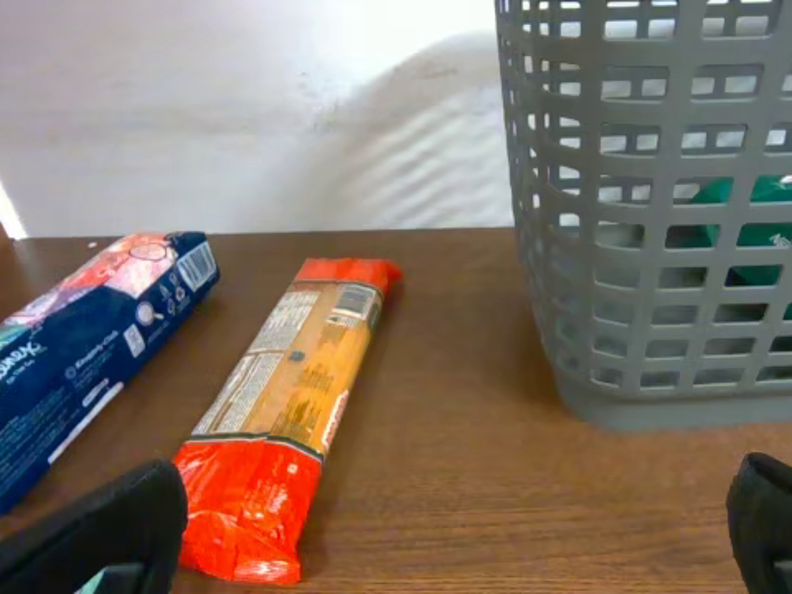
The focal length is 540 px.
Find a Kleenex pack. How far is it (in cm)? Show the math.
Location: (66, 372)
Edge pixels: (9, 316), (105, 405)
Size in pixels = sqrt((105 - 9)**2 + (405 - 316)**2) = 131 px
Real size ~ 8.3 cm
Distance from the camera = focal length * real size / size in pixels = 540 * 8.3 / 131 = 34.2 cm
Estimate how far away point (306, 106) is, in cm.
55.6
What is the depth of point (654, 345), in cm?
30.3
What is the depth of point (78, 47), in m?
0.53
